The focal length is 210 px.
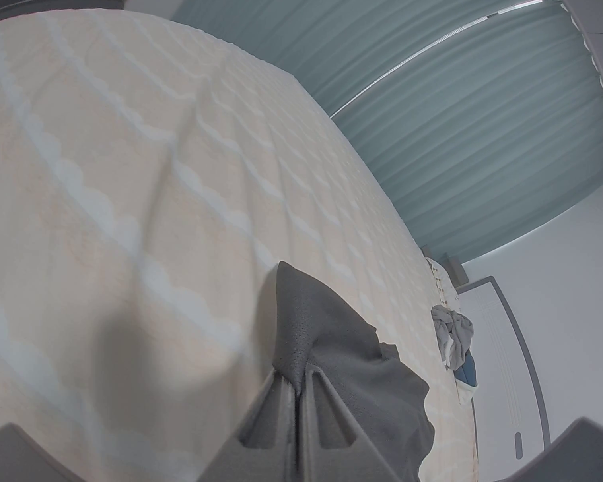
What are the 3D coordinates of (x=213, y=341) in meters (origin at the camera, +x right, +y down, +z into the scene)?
(-0.048, 0.054, 0.098)

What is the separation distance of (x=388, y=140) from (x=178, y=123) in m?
1.514

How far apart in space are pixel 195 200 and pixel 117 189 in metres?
0.052

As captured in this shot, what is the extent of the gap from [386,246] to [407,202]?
1234 millimetres

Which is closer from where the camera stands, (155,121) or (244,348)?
(244,348)

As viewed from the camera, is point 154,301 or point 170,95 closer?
point 154,301

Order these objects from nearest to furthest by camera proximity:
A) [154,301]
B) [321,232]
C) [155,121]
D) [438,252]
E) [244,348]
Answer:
[154,301]
[244,348]
[155,121]
[321,232]
[438,252]

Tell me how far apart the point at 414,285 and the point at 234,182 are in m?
0.617

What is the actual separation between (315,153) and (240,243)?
0.333 m

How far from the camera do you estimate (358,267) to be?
0.976 ft

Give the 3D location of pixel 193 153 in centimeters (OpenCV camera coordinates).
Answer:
(-8.7, -7.3, 15.1)

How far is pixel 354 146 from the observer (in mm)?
1420

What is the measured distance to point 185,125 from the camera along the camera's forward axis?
157 mm

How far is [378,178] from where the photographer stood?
4.917 ft

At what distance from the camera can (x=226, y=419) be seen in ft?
0.242

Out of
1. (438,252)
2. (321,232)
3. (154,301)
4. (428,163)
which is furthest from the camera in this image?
(438,252)

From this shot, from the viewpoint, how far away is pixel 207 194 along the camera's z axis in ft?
0.472

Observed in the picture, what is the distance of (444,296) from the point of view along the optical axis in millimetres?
1107

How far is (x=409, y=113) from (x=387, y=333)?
4.899 ft

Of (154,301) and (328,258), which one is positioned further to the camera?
(328,258)

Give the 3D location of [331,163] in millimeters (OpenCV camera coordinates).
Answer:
(73, -189, 485)

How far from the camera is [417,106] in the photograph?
1.154 m

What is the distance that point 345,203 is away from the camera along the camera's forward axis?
39.7 cm
